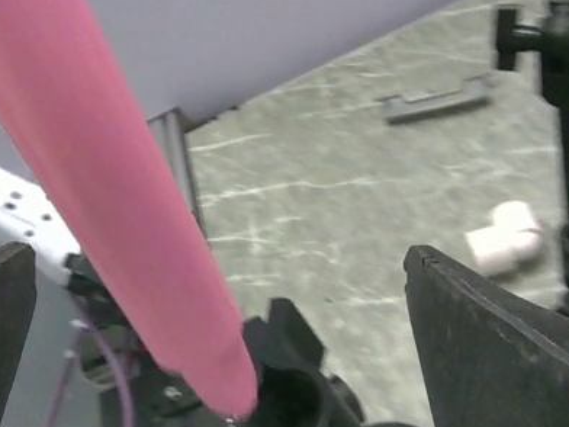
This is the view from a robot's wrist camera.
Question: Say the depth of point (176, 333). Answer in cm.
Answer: 18.4 centimeters

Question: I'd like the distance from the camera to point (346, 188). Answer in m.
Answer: 0.643 meters

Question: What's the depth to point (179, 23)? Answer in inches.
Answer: 27.8 inches

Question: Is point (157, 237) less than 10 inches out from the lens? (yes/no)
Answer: Yes

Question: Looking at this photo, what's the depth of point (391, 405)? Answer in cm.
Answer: 50.6 centimeters

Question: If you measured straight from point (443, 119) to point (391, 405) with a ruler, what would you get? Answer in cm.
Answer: 29.4 centimeters

